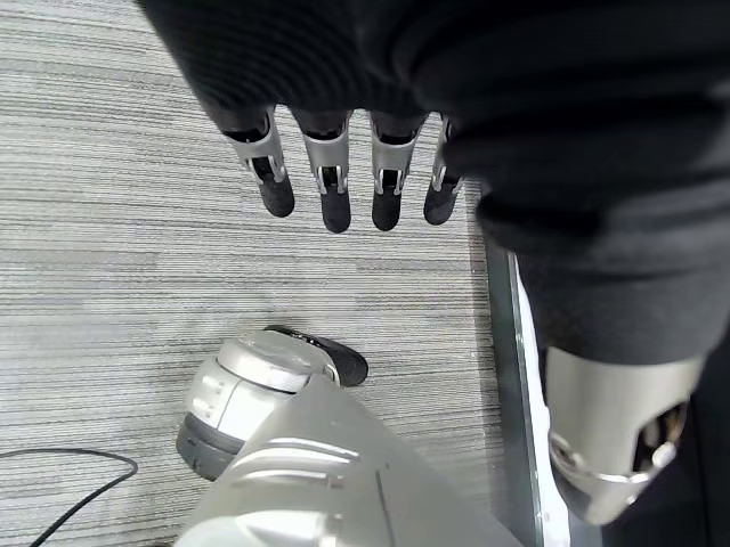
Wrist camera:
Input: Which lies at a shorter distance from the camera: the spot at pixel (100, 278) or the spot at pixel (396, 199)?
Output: the spot at pixel (396, 199)
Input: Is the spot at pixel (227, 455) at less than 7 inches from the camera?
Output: no
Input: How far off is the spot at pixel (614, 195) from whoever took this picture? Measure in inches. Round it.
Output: ~2 inches
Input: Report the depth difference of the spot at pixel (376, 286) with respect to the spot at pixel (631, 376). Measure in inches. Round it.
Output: ~21 inches
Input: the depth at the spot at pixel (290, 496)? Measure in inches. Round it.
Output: ~3 inches
